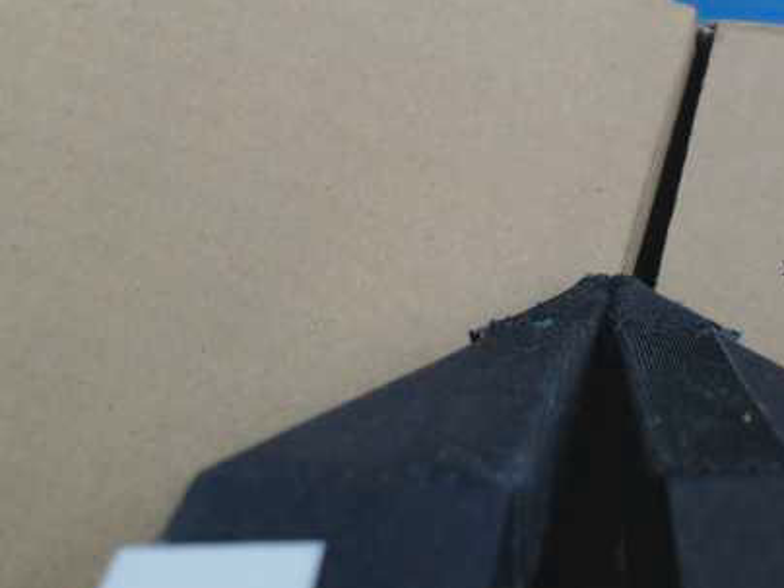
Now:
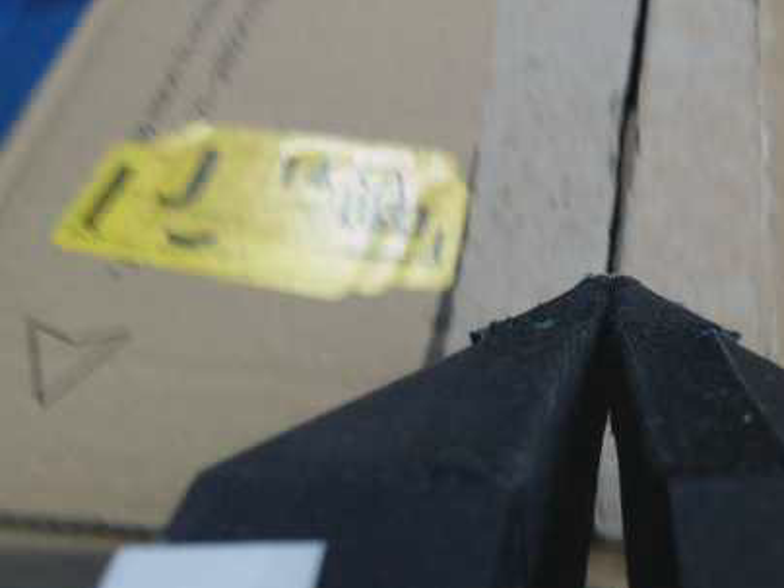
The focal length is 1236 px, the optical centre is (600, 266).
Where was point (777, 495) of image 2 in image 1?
on the gripper
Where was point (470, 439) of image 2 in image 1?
on the gripper
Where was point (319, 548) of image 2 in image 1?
on the gripper
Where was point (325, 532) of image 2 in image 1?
on the gripper
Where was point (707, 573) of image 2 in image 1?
on the gripper
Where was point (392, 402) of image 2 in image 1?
on the gripper
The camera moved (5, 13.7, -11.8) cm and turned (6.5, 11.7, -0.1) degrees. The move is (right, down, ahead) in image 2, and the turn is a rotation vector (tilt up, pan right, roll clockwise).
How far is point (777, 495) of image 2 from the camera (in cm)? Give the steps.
Match in image 1: it moves with the camera, so can't triangulate
Depth ~ 7.6 cm
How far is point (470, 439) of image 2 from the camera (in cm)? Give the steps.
Match in image 1: it moves with the camera, so can't triangulate
Depth ~ 8.8 cm
